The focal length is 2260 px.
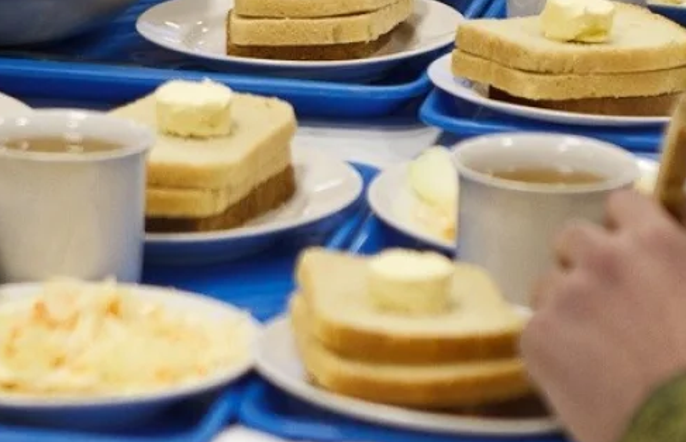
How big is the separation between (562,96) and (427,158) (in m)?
0.25

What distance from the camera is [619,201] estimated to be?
150cm

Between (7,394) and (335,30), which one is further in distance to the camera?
(335,30)

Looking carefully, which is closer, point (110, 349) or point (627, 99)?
point (110, 349)

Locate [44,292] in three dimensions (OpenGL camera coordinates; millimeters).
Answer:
(-212, -50, -1615)

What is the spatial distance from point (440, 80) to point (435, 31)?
7.4 inches

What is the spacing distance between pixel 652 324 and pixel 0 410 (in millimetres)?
438

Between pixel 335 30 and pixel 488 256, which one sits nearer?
pixel 488 256

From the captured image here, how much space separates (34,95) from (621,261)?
3.05 feet

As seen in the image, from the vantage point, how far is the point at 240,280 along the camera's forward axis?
1796mm

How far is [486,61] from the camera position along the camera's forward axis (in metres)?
2.09

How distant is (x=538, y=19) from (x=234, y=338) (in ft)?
2.17

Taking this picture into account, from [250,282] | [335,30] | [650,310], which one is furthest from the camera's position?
[335,30]

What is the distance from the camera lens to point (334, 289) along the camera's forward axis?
1.58m

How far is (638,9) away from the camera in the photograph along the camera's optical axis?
221 centimetres

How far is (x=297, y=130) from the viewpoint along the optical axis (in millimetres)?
2116

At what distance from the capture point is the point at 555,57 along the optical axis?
2065mm

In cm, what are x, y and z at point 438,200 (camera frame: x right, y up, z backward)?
(8, 2, -184)

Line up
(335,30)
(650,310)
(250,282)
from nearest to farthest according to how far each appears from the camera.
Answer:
1. (650,310)
2. (250,282)
3. (335,30)

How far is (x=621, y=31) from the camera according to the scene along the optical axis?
214 centimetres

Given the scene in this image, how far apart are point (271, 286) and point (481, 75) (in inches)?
16.1

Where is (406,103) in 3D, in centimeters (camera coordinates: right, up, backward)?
(6, 11, -220)

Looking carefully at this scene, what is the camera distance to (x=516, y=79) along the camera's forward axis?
2073 millimetres
